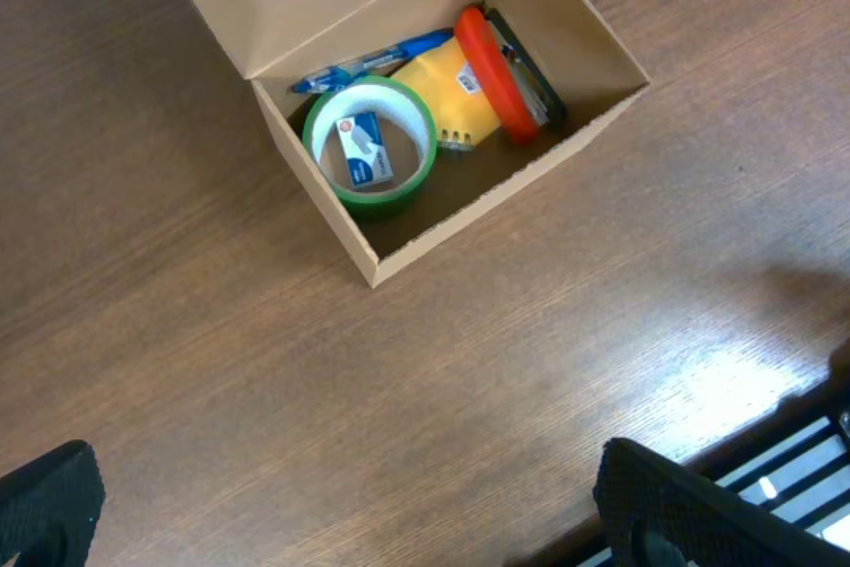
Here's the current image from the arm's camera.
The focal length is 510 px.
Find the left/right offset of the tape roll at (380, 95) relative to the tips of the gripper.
1.7 centimetres to the right.
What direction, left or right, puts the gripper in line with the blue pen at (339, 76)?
Left.
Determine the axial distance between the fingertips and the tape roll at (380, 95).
30.8 centimetres.
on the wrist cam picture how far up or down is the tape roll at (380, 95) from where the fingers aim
3.4 centimetres up.
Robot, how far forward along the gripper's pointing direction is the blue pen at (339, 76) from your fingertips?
29.1 centimetres.
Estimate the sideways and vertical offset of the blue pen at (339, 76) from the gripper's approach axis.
1.1 centimetres to the left, 4.7 centimetres up.
